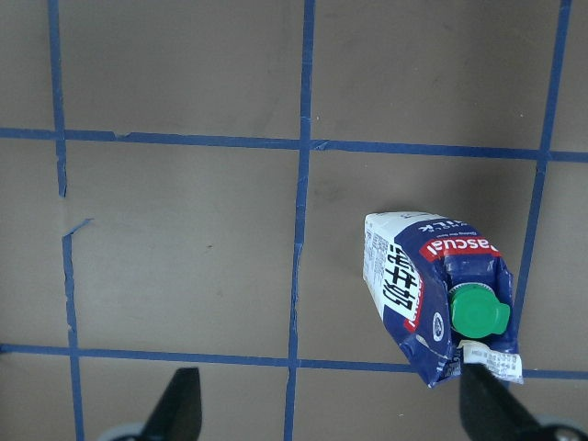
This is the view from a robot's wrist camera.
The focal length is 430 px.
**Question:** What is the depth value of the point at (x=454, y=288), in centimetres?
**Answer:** 26.4 centimetres

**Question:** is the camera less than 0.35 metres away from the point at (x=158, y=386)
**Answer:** No

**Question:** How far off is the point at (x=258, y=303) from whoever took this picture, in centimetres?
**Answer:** 45.9 centimetres

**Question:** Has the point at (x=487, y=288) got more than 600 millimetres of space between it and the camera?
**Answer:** No

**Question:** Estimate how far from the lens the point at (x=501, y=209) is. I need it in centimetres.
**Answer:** 43.4 centimetres

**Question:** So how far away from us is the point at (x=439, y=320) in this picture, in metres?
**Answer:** 0.265 metres

